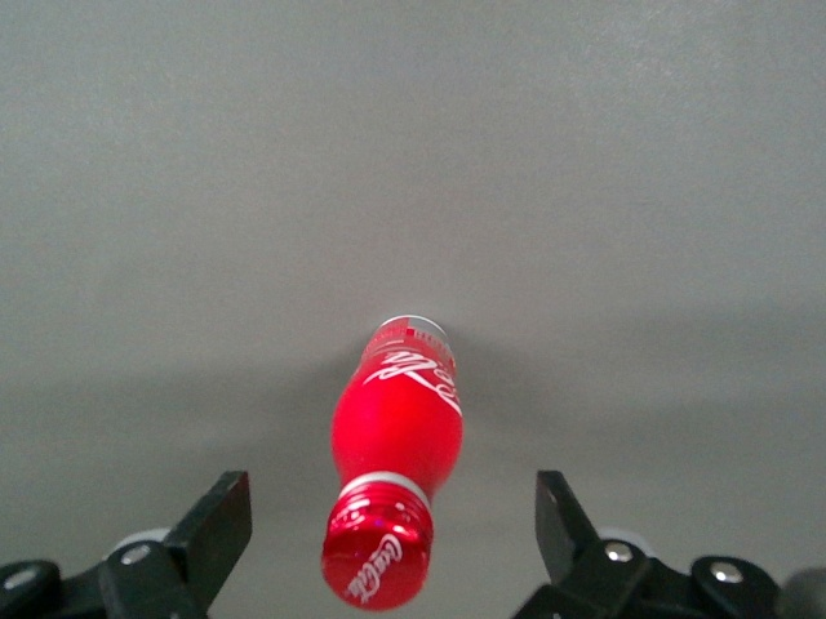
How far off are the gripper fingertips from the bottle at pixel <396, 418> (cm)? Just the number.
2.1

